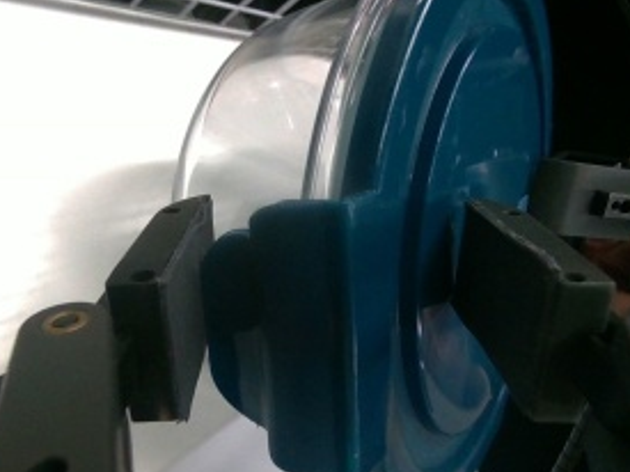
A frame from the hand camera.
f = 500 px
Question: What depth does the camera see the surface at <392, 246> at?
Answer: 9.4 centimeters

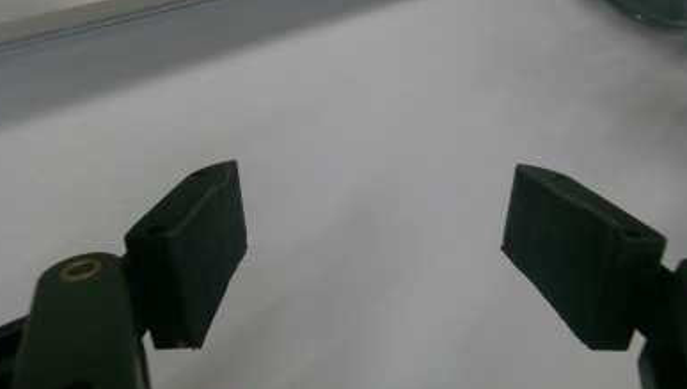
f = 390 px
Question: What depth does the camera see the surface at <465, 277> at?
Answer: 17.4 centimeters

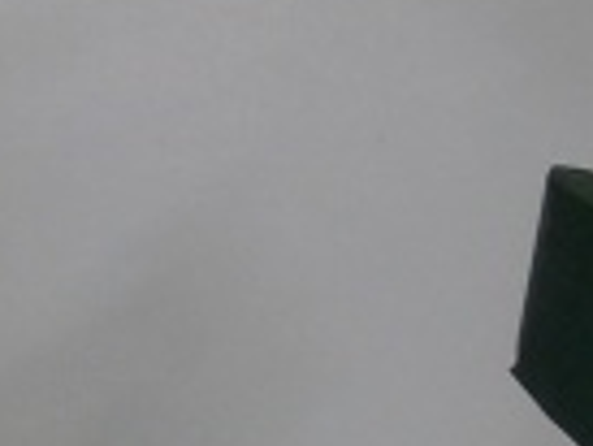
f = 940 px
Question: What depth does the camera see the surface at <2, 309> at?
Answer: 16.6 centimeters

